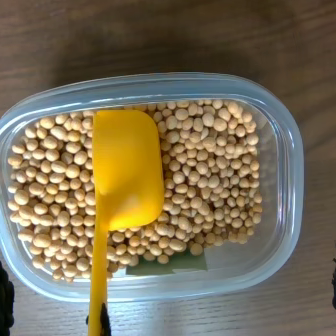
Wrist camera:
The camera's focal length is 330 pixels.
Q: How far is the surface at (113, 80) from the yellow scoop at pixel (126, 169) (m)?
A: 0.042 m.
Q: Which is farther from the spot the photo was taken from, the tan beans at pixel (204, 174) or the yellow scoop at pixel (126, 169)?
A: The tan beans.
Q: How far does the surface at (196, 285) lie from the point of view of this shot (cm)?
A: 18.4 cm.
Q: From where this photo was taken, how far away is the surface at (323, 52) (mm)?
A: 209 mm.
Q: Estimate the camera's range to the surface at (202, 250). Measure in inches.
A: 7.7 in.
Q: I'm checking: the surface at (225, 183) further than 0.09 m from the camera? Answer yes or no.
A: Yes.
